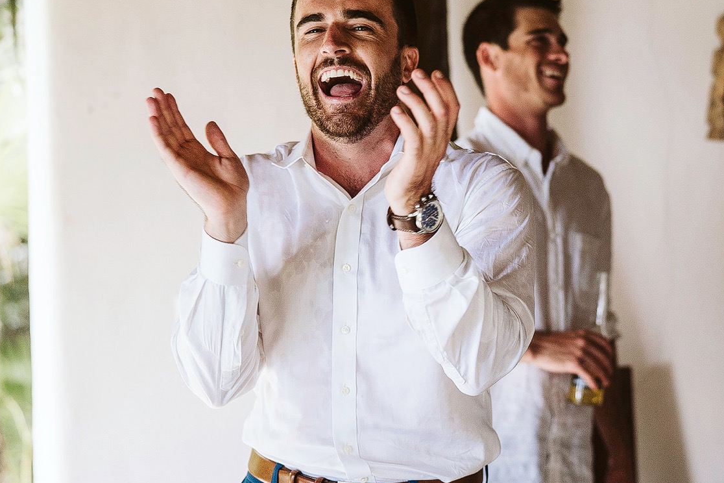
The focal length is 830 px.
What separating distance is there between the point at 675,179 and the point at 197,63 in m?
1.42

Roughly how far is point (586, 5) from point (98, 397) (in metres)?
1.85

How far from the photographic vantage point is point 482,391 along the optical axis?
159 centimetres

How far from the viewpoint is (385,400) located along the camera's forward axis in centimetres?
155

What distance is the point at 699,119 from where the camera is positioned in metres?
2.37

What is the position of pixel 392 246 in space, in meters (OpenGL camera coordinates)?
(0.06, -0.01, -1.60)

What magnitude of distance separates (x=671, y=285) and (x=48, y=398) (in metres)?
1.81

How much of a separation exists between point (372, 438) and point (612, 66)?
5.05 ft

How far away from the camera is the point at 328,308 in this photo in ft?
5.22

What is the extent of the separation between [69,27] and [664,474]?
2.15 m

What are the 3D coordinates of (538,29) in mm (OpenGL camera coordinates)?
(522, 628, -2459)

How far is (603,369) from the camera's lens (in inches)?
86.2

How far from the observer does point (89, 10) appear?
2.24 metres

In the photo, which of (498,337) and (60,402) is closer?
(498,337)

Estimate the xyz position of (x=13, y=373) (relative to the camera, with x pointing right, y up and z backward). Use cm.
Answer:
(-104, -39, -250)

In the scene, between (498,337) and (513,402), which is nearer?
(498,337)

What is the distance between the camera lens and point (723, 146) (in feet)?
7.68

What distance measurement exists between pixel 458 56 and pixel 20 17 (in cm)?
129

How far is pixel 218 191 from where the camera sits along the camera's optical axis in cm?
143

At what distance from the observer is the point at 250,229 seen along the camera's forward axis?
1.66m
